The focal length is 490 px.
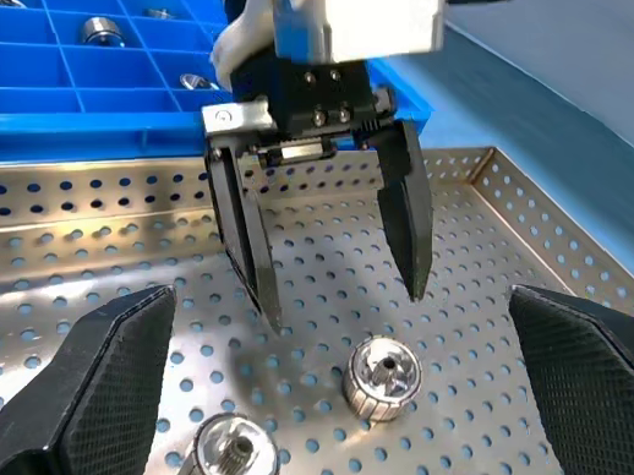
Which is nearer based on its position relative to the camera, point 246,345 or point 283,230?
point 246,345

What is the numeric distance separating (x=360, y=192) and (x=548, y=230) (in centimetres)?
14.6

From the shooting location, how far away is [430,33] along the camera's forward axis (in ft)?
0.417

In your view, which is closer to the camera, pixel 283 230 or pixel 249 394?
pixel 249 394

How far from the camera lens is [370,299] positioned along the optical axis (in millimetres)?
281

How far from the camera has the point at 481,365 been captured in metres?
0.273

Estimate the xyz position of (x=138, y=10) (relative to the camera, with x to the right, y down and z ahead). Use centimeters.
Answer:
(-15.2, -19.4, 40.1)

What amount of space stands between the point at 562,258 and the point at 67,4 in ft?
1.399

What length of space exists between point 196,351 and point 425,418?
0.115 m

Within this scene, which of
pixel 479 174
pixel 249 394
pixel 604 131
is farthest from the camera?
pixel 604 131

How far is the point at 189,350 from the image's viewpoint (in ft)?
0.715

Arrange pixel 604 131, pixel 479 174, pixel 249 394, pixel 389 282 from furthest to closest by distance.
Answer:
pixel 604 131 → pixel 479 174 → pixel 389 282 → pixel 249 394

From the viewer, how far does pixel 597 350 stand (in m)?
0.074

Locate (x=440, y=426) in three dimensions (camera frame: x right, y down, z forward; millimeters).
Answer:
(59, 92, 234)

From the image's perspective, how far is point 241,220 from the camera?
0.182 metres

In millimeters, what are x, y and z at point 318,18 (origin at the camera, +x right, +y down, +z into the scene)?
(0, -54, 119)

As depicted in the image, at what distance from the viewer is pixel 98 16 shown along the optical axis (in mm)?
344

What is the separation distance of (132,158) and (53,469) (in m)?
0.217

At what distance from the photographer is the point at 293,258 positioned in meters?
0.284

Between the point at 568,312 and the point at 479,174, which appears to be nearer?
the point at 568,312

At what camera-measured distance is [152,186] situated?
25.9cm

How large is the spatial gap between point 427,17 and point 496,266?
9.88 inches
